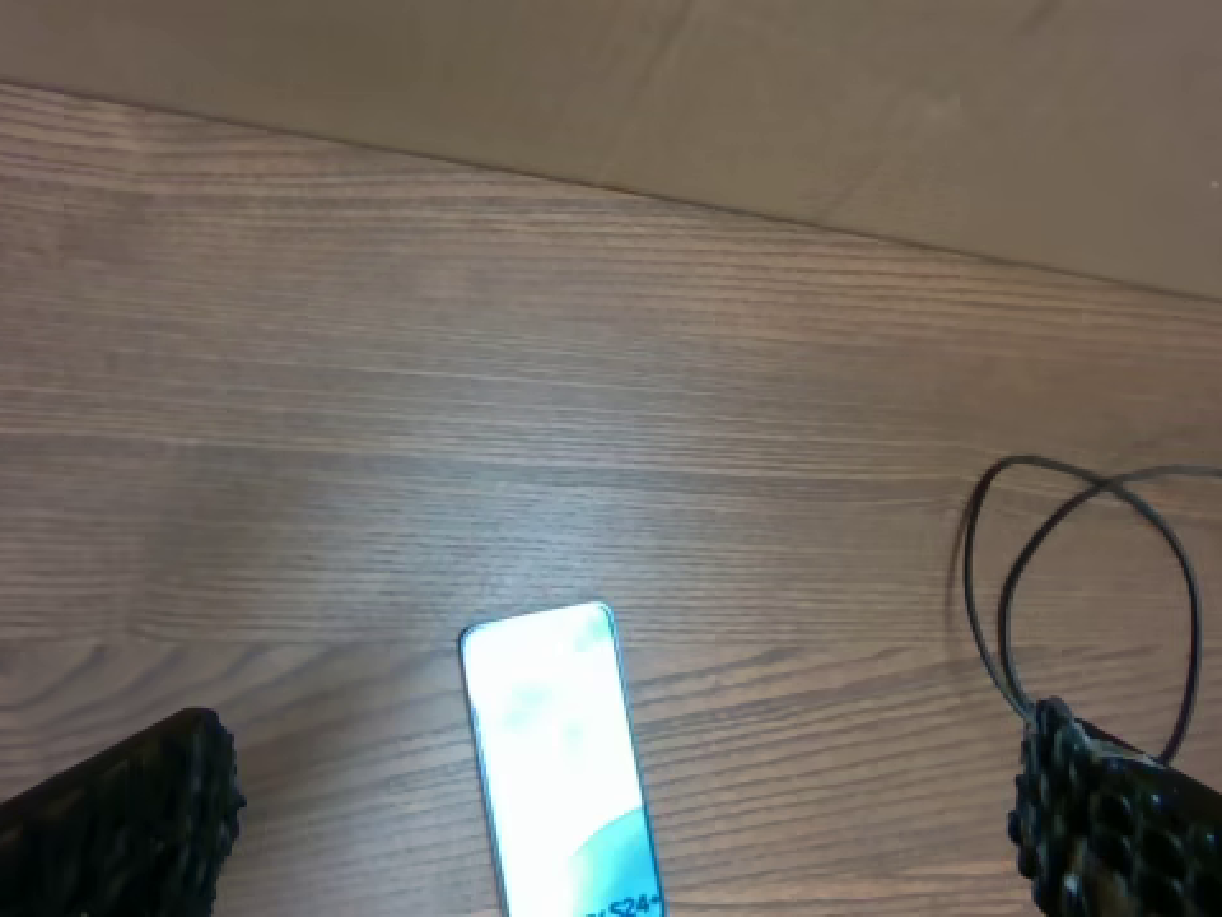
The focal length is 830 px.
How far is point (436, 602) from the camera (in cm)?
39.9
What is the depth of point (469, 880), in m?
0.380
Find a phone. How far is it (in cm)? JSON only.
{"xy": [574, 844], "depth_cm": 38.9}
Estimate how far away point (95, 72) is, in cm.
37.5
